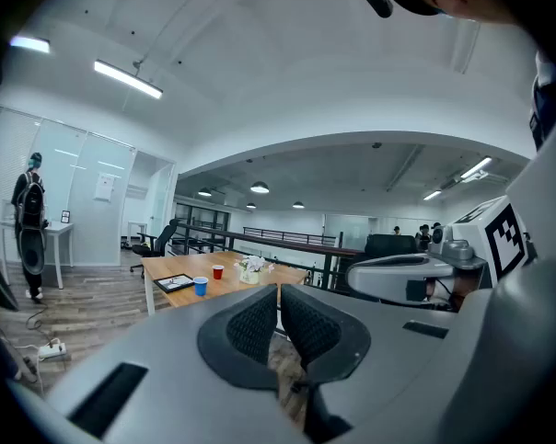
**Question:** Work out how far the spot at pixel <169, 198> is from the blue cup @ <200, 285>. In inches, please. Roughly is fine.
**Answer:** Roughly 127 in in a straight line.

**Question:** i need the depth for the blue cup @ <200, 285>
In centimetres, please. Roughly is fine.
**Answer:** It's about 59 cm away.

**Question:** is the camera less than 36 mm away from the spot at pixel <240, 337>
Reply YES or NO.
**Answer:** NO

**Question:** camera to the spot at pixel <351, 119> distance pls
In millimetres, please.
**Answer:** Maybe 1179 mm.

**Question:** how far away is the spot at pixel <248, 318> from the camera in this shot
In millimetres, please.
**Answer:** The camera is 70 mm from the spot at pixel <248, 318>.

